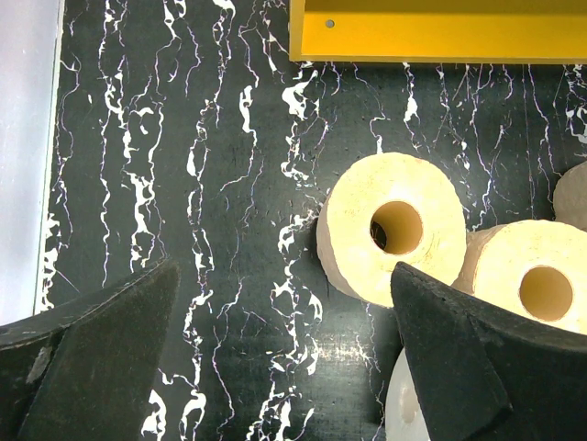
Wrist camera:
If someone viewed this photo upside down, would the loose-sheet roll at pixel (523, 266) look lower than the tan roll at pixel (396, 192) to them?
No.
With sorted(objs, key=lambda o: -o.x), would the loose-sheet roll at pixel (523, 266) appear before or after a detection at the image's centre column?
Before.
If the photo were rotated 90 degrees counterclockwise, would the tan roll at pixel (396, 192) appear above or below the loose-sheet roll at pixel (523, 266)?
Below.
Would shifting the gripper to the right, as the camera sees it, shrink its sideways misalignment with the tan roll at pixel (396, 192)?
Yes.
